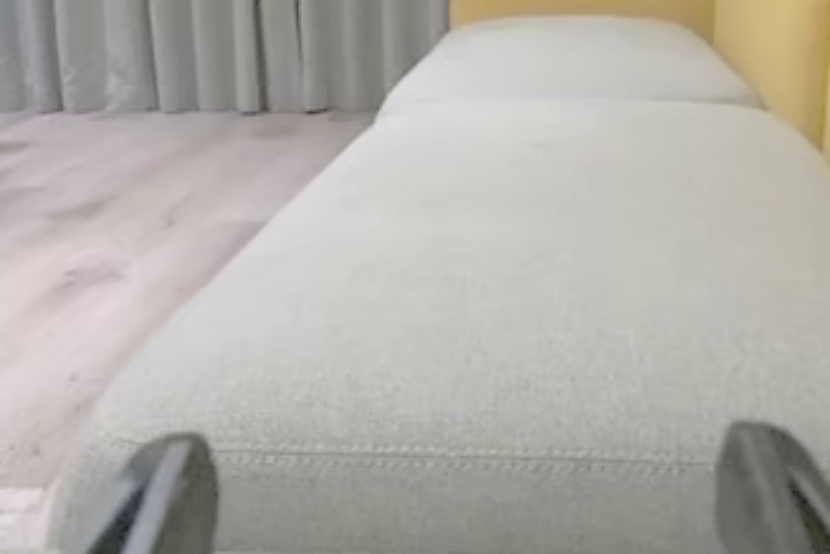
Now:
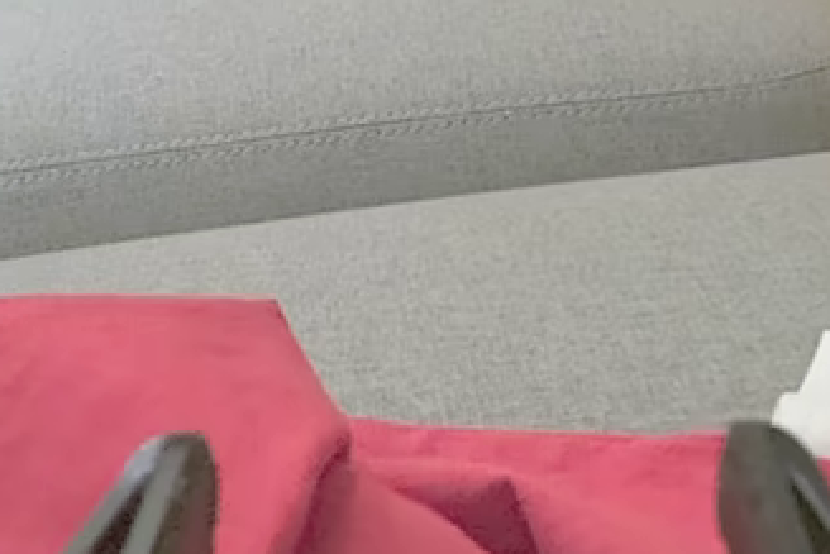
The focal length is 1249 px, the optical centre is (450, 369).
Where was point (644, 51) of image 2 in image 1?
out of view
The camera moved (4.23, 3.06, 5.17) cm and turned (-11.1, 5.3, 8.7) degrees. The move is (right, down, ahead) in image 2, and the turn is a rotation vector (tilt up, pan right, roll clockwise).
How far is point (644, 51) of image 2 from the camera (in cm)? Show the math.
Match in image 1: out of view, so can't triangulate
Depth by eye ~ 59.0 cm
